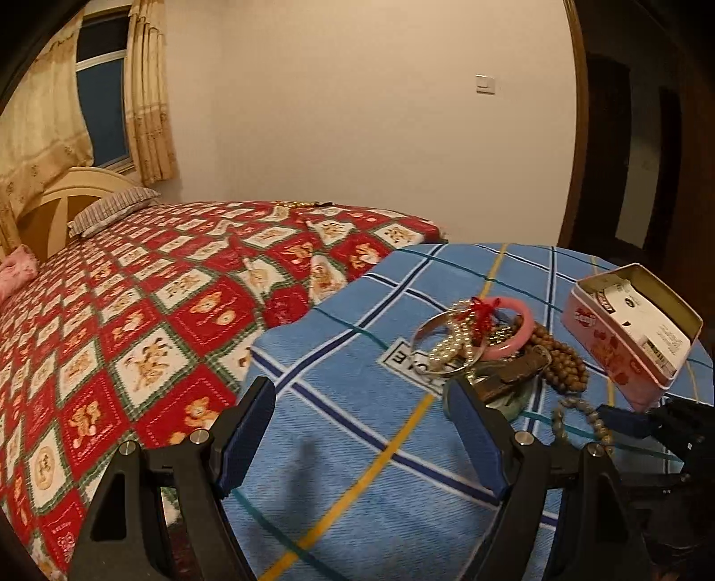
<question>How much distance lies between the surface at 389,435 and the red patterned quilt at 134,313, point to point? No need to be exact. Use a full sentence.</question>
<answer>The actual distance between the surface at 389,435 and the red patterned quilt at 134,313 is close to 33 cm.</answer>
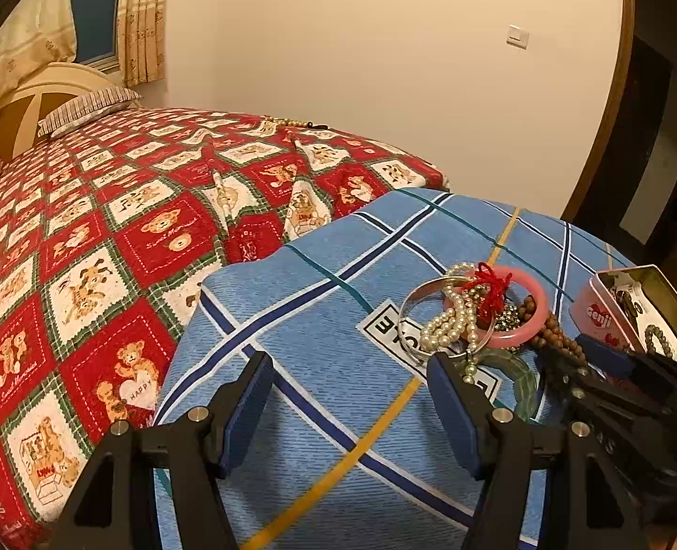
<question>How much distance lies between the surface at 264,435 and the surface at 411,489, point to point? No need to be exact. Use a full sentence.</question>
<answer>The actual distance between the surface at 264,435 and the surface at 411,489 is close to 7 cm.</answer>
